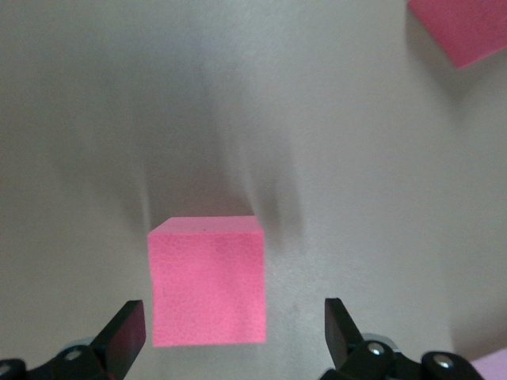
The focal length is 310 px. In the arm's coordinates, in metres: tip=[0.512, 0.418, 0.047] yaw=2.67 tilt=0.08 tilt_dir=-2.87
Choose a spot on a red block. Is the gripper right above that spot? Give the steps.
Red block: pixel (207, 280)
Where the gripper would land: (235, 302)
Error right in the image ≈ -0.013 m
Error up in the image ≈ 0.015 m
Image right, in the arm's axes = (cos(yaw), sin(yaw)) = (cos(2.67), sin(2.67)) = (-0.891, 0.454)
Image up, in the arm's axes = (-sin(yaw), cos(yaw)) = (-0.454, -0.891)
Move = error right · image right + error up · image up = -0.013 · (-0.891, 0.454) + 0.015 · (-0.454, -0.891) = (0.005, -0.019) m
New position = tip + move = (0.512, 0.418) + (0.005, -0.019) = (0.517, 0.399) m
Length of the move = √(0.005² + (-0.019)²) = 0.01965 m
Lined up (within 0.02 m)? 0.01965 < 0.02, so yes
